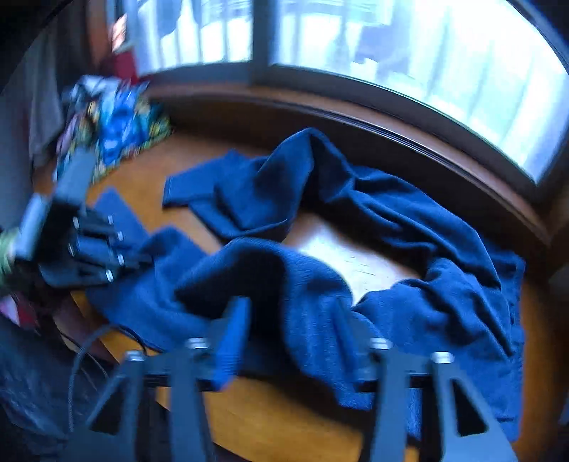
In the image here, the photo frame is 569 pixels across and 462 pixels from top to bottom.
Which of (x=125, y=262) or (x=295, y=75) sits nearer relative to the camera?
(x=125, y=262)

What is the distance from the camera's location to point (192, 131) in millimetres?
412

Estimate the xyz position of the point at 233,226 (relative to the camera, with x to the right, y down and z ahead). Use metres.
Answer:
(-0.063, -0.016, 0.250)

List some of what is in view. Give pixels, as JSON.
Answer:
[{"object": "patterned multicoloured cloth", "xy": [114, 121]}]

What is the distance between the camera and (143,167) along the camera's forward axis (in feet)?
1.11

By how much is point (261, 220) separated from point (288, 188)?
47 millimetres

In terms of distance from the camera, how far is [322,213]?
0.27 m

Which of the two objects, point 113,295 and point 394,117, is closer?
point 113,295

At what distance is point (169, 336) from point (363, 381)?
0.18 m

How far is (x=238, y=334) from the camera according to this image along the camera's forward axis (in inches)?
3.43

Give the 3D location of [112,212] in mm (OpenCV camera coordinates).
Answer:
(-278, -45, 266)

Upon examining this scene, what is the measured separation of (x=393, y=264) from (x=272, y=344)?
15.9cm

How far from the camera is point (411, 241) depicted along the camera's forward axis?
23.2cm

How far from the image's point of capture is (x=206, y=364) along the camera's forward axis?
6.6cm

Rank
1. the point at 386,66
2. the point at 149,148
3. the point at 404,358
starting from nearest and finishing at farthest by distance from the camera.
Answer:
1. the point at 404,358
2. the point at 386,66
3. the point at 149,148

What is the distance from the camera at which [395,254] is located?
237 mm

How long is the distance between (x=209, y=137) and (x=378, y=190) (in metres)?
0.34

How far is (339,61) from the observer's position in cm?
29.4
